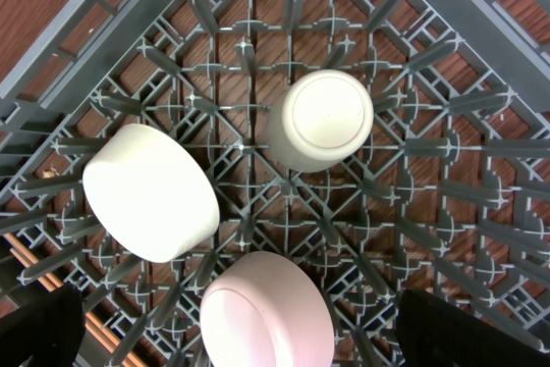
How far are the tips of the gripper jaws from the grey dish rack at (295, 214)?
~0.25 meters
In the wrist camera image, does the gripper need to move up or down to point straight at the wooden stick at (107, 337)?
down
How far ahead along the tool axis is the white cup at (151, 195) from the TCP?
~0.14 meters
What's the approach-axis offset to the wooden stick at (107, 337) from the fingertips?
~0.18 meters
What's the horizontal offset of the white cup at (151, 195) from the tool tip in this view?
left by 0.06 meters
Test item: indicate whether the wooden stick at (107, 337) is located left or right of the gripper.
left
